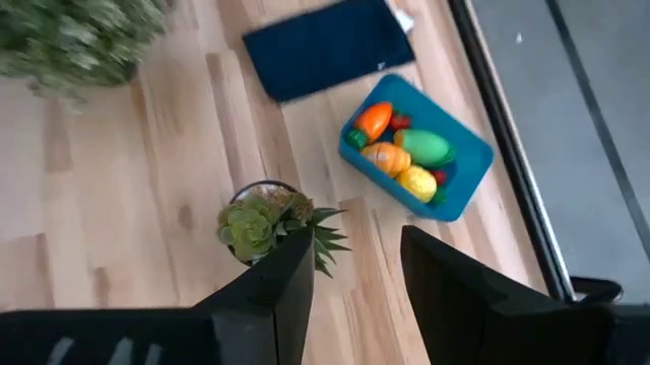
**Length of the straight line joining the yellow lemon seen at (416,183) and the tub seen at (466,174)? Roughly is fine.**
Around 90 millimetres, point to point.

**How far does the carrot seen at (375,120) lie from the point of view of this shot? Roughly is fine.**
Close to 454 millimetres.

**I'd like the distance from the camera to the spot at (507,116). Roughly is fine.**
519 millimetres from the camera.

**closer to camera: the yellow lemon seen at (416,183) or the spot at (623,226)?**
The yellow lemon seen at (416,183) is closest.

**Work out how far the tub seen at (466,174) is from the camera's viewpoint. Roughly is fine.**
Maybe 469 millimetres.

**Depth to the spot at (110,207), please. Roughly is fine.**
406 millimetres.

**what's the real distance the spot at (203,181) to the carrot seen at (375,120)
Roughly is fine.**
My estimate is 245 millimetres.

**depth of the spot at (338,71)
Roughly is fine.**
Roughly 492 millimetres.

